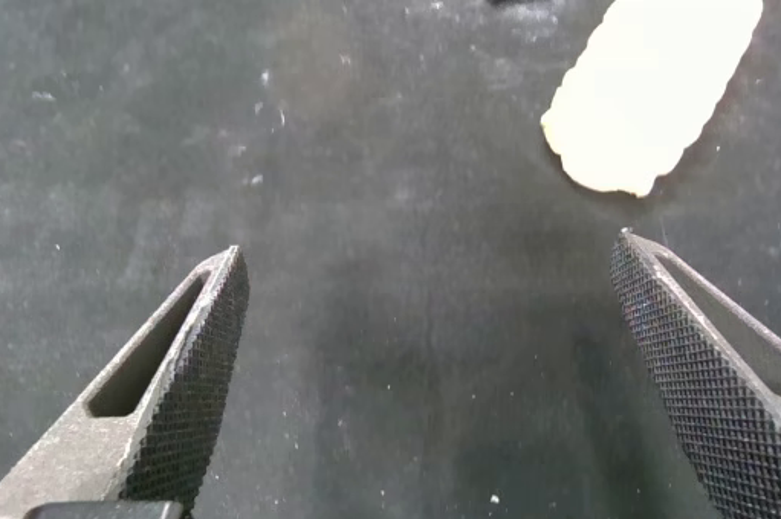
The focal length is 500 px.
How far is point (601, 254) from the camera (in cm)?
20.4
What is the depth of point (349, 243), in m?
0.20
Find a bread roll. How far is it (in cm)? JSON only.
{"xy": [650, 84], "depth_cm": 19.1}
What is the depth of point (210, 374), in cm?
9.6
